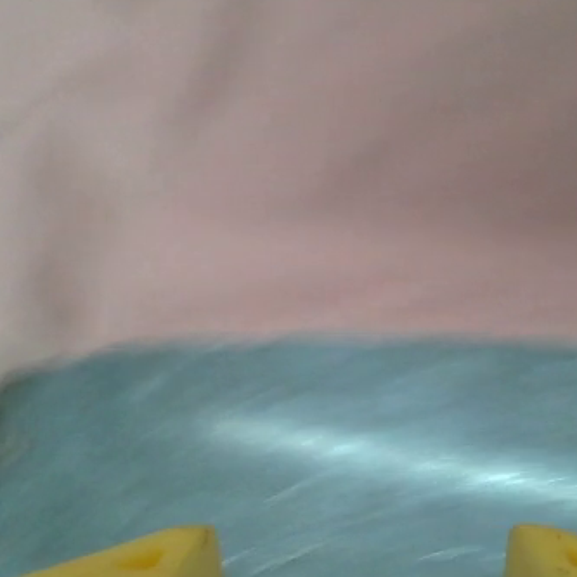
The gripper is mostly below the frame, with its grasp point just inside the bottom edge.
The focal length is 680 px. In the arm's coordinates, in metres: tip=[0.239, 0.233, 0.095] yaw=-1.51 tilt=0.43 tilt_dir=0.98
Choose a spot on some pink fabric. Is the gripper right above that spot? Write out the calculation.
Pink fabric: at (123, 116)
Where the gripper would land: (474, 383)
Gap right in the image ≈ -0.095 m
Gap up in the image ≈ 0.066 m
Image right, in the arm's axes = (cos(yaw), sin(yaw)) = (cos(-1.51), sin(-1.51)) = (0.061, -0.998)
Image up, in the arm's axes = (-sin(yaw), cos(yaw)) = (0.998, 0.061)
Move = gap right × image right + gap up × image up = -0.095 × (0.061, -0.998) + 0.066 × (0.998, 0.061) = (0.060, 0.099) m
Goal = tip + move = (0.239, 0.233) + (0.060, 0.099) = (0.299, 0.332) m
Distance to move = √(0.060² + 0.099²) = 0.116 m
Lined up (within 0.02 m)? 0.116 ≥ 0.02, so no
